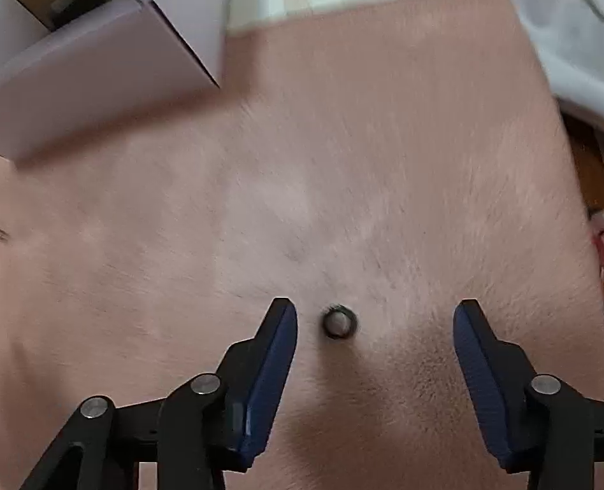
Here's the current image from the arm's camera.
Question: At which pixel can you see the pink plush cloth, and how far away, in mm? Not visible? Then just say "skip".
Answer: (263, 182), 169 mm

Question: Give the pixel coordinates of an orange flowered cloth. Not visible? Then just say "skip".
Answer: skip

